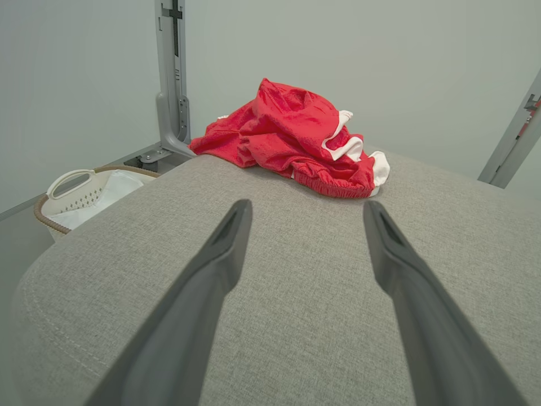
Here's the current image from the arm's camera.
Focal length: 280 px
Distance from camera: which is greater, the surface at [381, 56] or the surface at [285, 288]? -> surface at [381, 56]
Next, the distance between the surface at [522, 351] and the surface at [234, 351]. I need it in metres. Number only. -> 0.227
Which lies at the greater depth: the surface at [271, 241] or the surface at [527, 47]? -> surface at [527, 47]
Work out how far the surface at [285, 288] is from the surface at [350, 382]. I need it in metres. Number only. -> 0.081
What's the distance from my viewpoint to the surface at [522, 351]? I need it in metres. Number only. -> 0.196
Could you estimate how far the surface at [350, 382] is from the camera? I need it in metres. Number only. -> 0.184
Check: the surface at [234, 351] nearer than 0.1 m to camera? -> no
